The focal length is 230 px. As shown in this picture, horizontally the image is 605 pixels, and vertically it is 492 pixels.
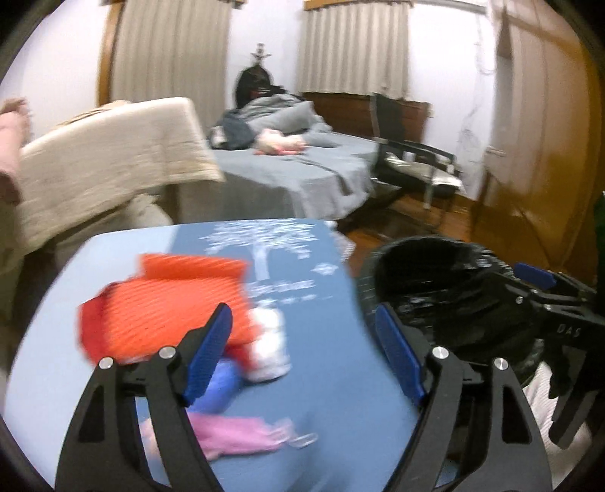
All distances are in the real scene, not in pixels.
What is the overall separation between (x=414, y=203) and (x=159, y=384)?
7.885 feet

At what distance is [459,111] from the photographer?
5.742 ft

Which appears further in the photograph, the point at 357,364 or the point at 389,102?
the point at 389,102

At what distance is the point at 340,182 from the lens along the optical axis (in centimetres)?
114.6

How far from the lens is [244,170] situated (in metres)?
1.036

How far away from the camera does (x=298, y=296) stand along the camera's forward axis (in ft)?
1.007

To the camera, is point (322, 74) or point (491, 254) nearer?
point (491, 254)

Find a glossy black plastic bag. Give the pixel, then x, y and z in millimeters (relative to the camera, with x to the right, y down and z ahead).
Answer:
(434, 280), at (278, 68, 438)

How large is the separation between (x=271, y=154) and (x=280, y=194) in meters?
0.501

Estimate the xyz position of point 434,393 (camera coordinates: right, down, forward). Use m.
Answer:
(0.040, 0.044, 0.052)

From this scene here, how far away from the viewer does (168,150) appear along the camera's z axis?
560 millimetres

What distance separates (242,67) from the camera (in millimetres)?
2345

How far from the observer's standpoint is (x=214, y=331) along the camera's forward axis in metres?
0.093

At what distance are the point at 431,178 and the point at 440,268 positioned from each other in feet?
2.785

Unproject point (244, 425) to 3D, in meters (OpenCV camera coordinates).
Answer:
(-0.047, 0.139, 0.140)

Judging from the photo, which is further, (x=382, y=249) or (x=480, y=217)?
(x=480, y=217)

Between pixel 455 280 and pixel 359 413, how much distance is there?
1.168 ft

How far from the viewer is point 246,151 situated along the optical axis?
53.94 inches
